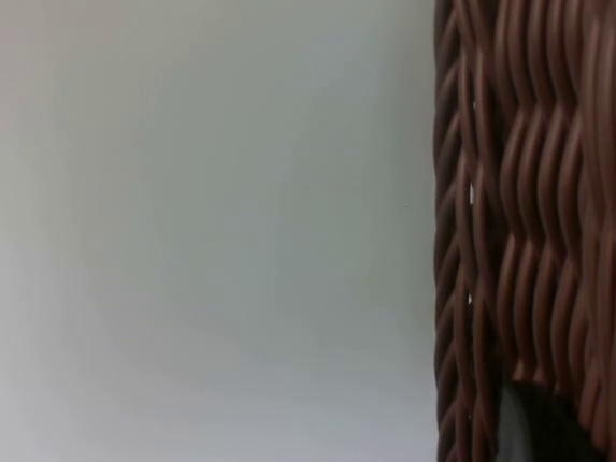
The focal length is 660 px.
1. What's the depth to the surface at (367, 458)?
[A] 0.251 m
[B] 0.173 m
[C] 0.528 m
[D] 0.364 m
[D]
2. From this vantage point, how far off is the surface at (243, 77)?
[A] 0.601 m
[B] 0.195 m
[C] 0.343 m
[D] 0.111 m
[C]
3. quick q: the surface at (139, 5) farther from cam than the surface at (411, 48)?
[A] Yes
[B] No
[B]
4. Distance from the surface at (411, 48) to the surface at (325, 80)?
[A] 0.037 m
[B] 0.060 m
[B]
5. What's the camera's distance to the surface at (4, 183)?
[A] 0.295 m
[B] 0.742 m
[C] 0.186 m
[D] 0.468 m
[A]
6. How far is it from the surface at (243, 77) over to the surface at (4, 183)?
[A] 0.125 m
[B] 0.075 m
[C] 0.045 m
[D] 0.209 m
[A]
7. how far away is the surface at (43, 121) from the camera in this shot
[A] 0.215 m
[B] 0.302 m
[B]
8. Taking depth into account, what's the distance between the surface at (43, 121) and the surface at (367, 458)?
[A] 0.137 m
[B] 0.240 m
[C] 0.078 m
[B]
